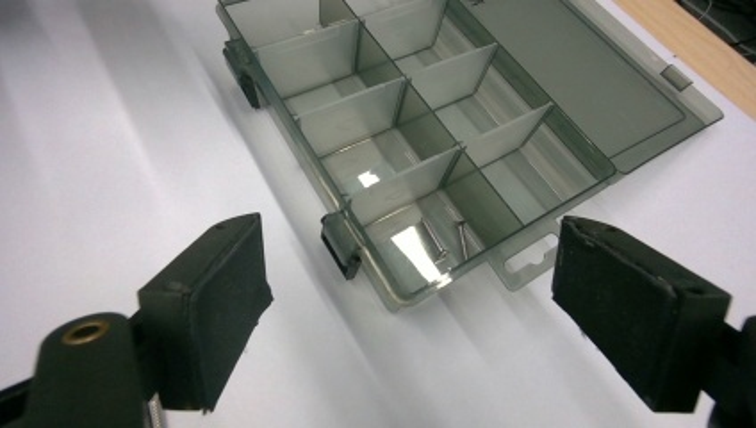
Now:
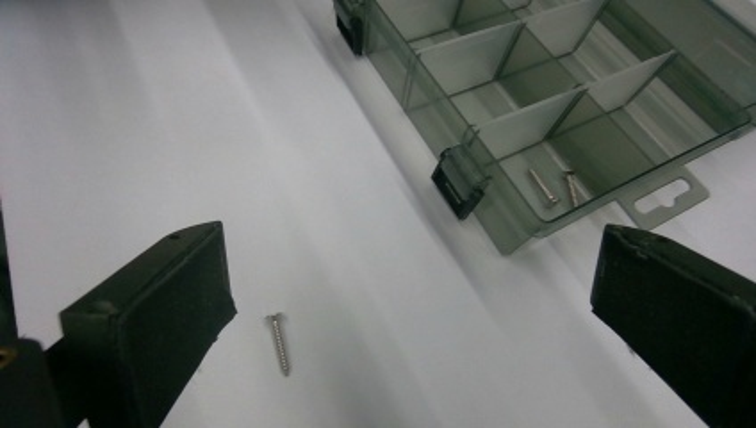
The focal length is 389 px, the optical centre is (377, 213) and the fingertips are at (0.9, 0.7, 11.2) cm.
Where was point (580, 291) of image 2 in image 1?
[465, 342]
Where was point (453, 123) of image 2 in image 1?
[330, 191]
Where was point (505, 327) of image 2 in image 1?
[390, 387]
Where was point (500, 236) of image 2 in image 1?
[384, 296]
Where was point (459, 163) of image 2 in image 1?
[335, 230]
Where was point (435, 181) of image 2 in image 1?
[324, 241]
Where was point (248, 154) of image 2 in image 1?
[139, 220]
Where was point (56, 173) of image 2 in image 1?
out of view
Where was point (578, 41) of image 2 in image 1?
[476, 84]
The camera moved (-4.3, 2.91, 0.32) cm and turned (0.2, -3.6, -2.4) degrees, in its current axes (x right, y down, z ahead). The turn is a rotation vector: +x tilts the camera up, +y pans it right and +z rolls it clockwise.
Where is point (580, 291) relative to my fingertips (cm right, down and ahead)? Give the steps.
In image 1: (465, 342)
Lens distortion: small
With the camera's turn undone = (465, 342) rotated by (-0.2, 3.6, 2.4) degrees = (486, 350)
Parallax in x = 486 − 580 = -94 px
Pixels from centre = 486 − 377 = 109 px
Depth = (focal length × move right − pixels from centre × move ahead) ÷ parallax = (389 × (-4.3) − 109 × 0.32) ÷ (-94) = (-1672.7 − 34.88) ÷ (-94) = -1707.58 ÷ (-94) = 18.2 cm
Right of the camera = (x − centre x) × depth ÷ focal length = (580 − 377) × 18.2 ÷ 389 = 9.5 cm
Down from the camera = (y − centre y) × depth ÷ focal length = (291 − 213) × 18.2 ÷ 389 = 3.6 cm
From the fingertips = (right, down, depth) − fingertips = (9.5, 3.6, 18.2) − (0.9, 0.7, 11.2) = (8.6, 2.9, 7.0) cm
Between the fingers? no
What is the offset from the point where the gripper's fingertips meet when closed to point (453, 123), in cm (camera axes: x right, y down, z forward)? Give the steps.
In image 1: (330, 191)
Lens distortion: small
With the camera's turn undone = (330, 191) rotated by (-0.2, 3.6, 2.4) degrees = (356, 191)
Parallax in x = 356 − 453 = -97 px
Pixels from centre = 356 − 377 = -21 px
Depth = (focal length × move right − pixels from centre × move ahead) ÷ parallax = (389 × (-4.3) − (-21) × 0.32) ÷ (-97) = (-1672.7 − (-6.72)) ÷ (-97) = -1665.98 ÷ (-97) = 17.2 cm
Right of the camera = (x − centre x) × depth ÷ focal length = (453 − 377) × 17.2 ÷ 389 = 3.4 cm
Down from the camera = (y − centre y) × depth ÷ focal length = (123 − 213) × 17.2 ÷ 389 = -4.0 cm
From the fingertips = (right, down, depth) − fingertips = (3.4, -4.0, 17.2) − (0.9, 0.7, 11.2) = (2.5, -4.7, 6.0) cm
Between the fingers? no
